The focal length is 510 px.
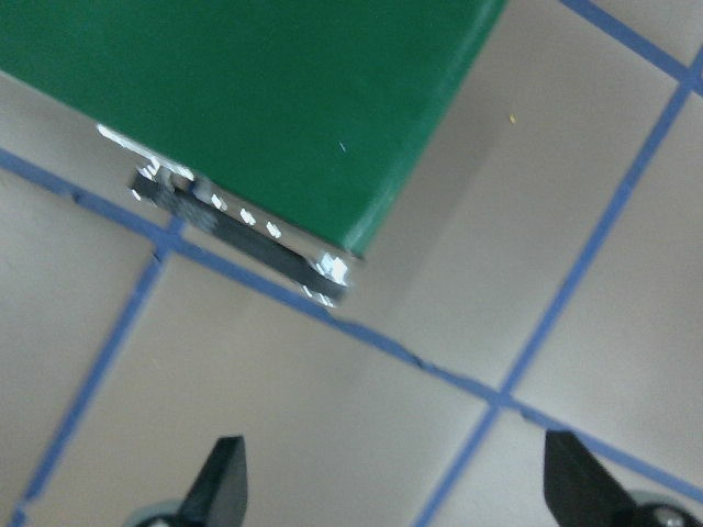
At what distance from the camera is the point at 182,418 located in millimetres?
326

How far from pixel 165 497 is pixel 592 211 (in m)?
0.337

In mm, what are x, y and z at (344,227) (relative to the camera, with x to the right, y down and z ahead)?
(-6, -17, 243)

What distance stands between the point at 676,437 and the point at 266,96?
362mm

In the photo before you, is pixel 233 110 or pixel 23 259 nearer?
pixel 233 110

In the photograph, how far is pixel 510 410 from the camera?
34.7 cm

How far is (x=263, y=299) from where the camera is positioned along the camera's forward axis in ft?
1.041

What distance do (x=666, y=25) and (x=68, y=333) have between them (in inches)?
16.33

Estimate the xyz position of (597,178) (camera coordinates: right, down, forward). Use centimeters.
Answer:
(15.4, -5.4, 32.5)

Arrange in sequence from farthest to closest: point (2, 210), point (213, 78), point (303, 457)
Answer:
point (303, 457)
point (2, 210)
point (213, 78)

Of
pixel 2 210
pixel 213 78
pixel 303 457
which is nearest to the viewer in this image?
pixel 213 78

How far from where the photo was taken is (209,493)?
11.6 centimetres

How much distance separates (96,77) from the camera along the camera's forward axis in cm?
22.2

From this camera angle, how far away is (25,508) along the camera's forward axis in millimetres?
326

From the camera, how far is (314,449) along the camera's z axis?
0.338 metres

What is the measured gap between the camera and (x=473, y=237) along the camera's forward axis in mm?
324

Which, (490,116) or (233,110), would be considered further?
(490,116)

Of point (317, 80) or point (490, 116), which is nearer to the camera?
point (317, 80)

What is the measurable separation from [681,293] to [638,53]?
161 mm

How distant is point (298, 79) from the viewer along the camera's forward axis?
23.1 cm

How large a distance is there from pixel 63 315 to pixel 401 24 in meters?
0.255

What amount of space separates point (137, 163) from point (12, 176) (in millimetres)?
71

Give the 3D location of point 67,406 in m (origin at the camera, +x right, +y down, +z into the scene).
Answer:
(-0.181, 0.090, 0.317)
